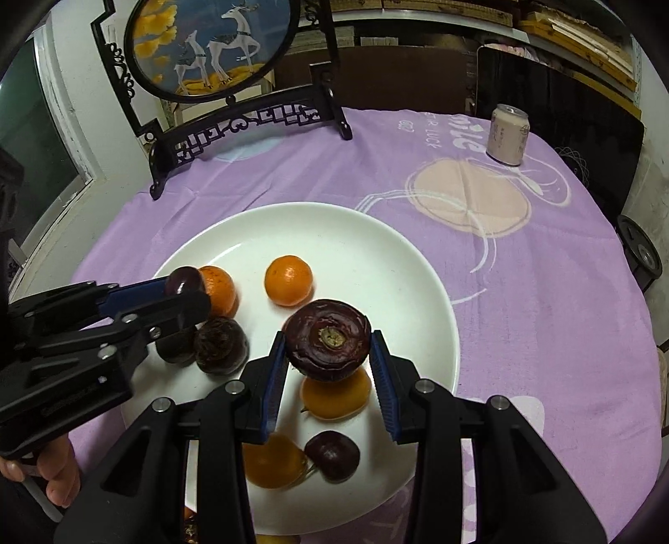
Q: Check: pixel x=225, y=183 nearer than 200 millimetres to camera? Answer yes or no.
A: No.
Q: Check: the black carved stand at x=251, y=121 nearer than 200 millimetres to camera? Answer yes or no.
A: No.
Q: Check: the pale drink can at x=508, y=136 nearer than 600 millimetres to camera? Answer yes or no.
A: Yes.
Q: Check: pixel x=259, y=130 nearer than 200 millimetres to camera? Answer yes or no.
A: No.
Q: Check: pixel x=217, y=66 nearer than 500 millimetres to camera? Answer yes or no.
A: Yes.
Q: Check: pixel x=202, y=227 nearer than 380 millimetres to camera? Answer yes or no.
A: Yes.
